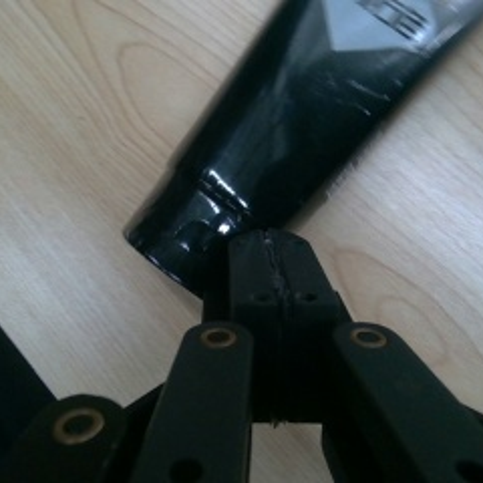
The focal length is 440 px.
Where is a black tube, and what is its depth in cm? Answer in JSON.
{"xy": [343, 53], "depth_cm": 10.7}
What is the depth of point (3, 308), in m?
0.157
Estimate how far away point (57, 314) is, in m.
0.153
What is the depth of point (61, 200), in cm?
15.4
